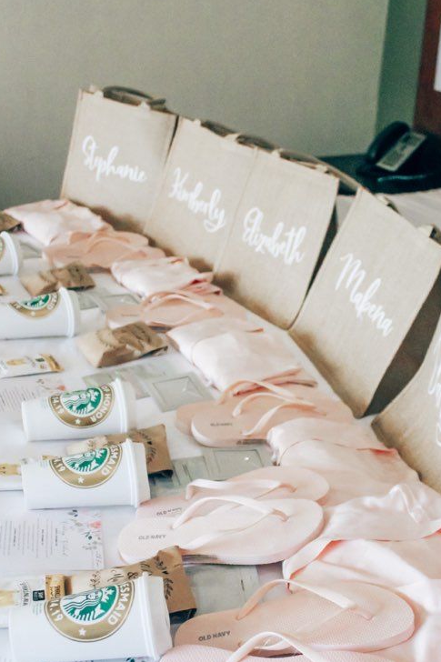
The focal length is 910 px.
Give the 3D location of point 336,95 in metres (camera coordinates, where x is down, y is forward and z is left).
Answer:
(-0.90, 3.54, -0.45)

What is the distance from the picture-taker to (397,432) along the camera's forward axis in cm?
143

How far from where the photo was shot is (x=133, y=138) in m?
2.42

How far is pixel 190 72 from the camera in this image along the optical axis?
326cm

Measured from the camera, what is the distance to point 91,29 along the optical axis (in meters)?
3.05

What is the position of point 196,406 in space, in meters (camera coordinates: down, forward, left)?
(0.12, 1.48, 0.04)

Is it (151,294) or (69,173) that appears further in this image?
(69,173)

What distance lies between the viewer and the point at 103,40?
10.1ft

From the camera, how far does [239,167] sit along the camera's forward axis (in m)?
2.10

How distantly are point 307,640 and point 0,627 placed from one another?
1.10 feet

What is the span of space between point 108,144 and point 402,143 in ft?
3.76

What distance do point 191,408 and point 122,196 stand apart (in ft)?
3.55

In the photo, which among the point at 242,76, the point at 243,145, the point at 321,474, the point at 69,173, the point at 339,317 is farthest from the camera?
the point at 242,76

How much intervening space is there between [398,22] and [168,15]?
888mm

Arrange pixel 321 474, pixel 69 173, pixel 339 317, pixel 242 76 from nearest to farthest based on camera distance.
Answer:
pixel 321 474 < pixel 339 317 < pixel 69 173 < pixel 242 76

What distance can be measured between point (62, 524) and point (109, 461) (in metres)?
0.10

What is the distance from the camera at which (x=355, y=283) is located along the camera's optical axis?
5.49 ft

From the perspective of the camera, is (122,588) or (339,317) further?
(339,317)

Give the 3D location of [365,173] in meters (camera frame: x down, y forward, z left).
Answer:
(-0.52, 3.04, -0.48)

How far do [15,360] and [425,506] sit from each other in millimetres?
797

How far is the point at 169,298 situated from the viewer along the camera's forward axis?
1895 millimetres

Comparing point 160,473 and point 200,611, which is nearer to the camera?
point 200,611

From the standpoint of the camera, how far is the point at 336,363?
166cm
